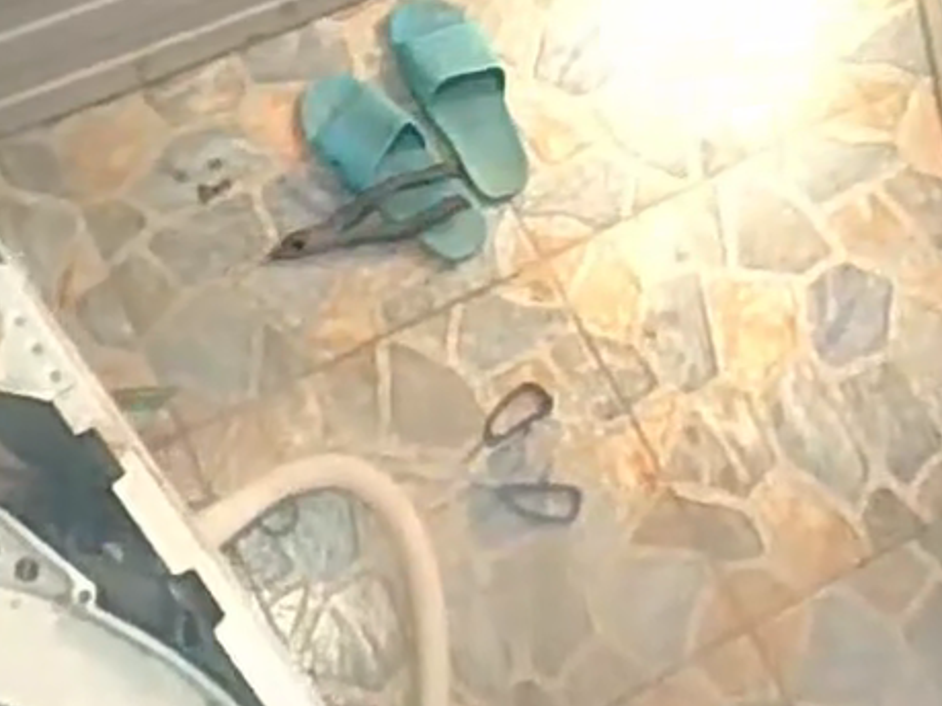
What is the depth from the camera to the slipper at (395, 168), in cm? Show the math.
Edge pixels: (286, 236), (487, 234)
Physical size across the view ≈ 20.1 cm
Size in the image = √((487 - 286)² + (236 - 234)²) = 201 px
Focal length ≈ 1420 px
Depth = focal length · physical size / size in the image = 1420 · 20.1 / 201 = 142.0 cm
